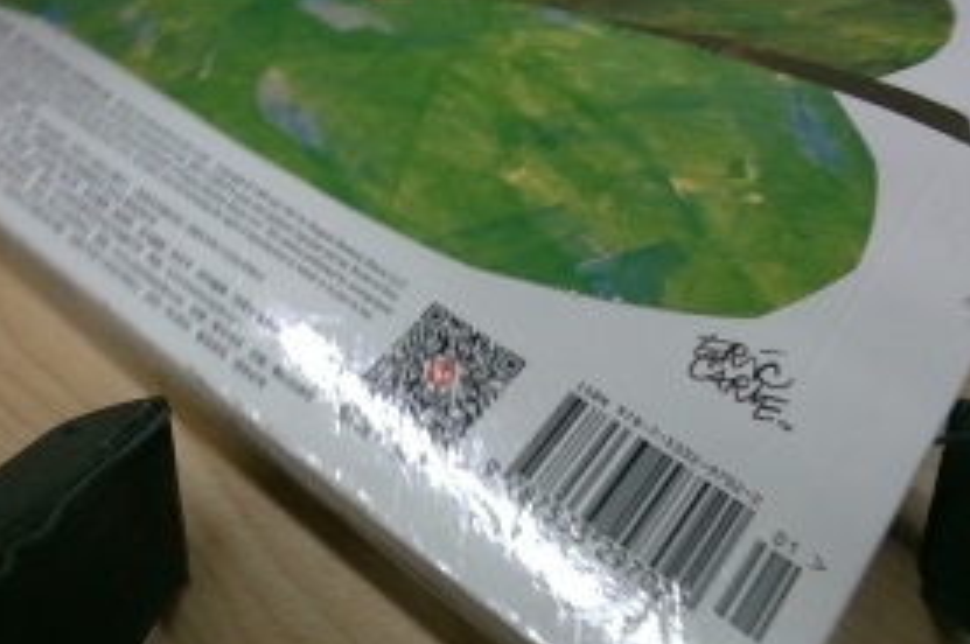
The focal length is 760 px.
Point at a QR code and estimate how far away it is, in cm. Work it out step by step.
Location: (442, 372)
Endpoints: (401, 336), (484, 406)
Span in the image = √((484 − 401)² + (406 − 336)²) = 109 px
Physical span ≈ 1.3 cm
Depth = focal length × physical span ÷ span in the image = 760 × 1.3 ÷ 109 = 9.1 cm
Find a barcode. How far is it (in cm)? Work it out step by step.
Location: (590, 463)
Endpoints: (542, 427), (723, 559)
Span in the image = √((723 − 542)² + (559 − 427)²) = 224 px
Physical span ≈ 2.2 cm
Depth = focal length × physical span ÷ span in the image = 760 × 2.2 ÷ 224 = 7.5 cm
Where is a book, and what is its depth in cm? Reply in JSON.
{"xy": [562, 225], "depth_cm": 9.2}
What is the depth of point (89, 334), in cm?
11.1
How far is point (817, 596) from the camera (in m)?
0.072
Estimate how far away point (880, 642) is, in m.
0.091
